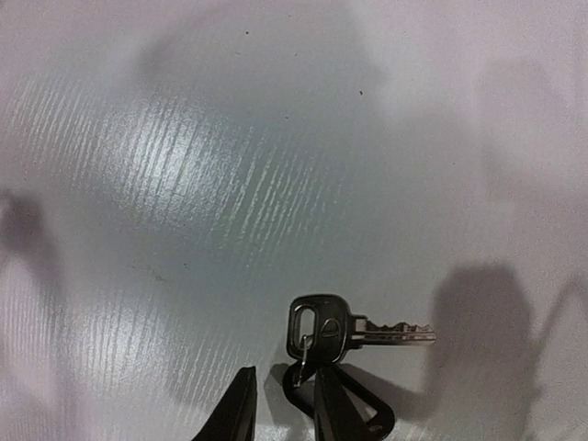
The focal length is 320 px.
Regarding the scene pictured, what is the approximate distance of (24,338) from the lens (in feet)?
0.368

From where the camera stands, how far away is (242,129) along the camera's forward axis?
107 millimetres

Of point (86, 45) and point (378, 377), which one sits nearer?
point (378, 377)

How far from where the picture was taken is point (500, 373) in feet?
0.304

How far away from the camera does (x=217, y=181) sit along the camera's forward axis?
10.7 centimetres

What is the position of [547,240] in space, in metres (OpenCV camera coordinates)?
(0.103, 0.008, 0.094)

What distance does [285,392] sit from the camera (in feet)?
0.324

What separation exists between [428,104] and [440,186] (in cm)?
3.1

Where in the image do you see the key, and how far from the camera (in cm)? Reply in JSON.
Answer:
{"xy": [322, 329], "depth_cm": 9.9}

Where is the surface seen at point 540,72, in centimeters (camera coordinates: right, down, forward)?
(11.5, -6.7, 9.8)

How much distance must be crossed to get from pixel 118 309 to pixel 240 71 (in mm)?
103

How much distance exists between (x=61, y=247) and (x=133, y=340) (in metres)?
0.052

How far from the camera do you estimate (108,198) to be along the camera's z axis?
0.364ft

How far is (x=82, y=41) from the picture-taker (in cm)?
11.9

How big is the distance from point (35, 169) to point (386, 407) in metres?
0.182

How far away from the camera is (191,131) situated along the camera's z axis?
0.358 ft
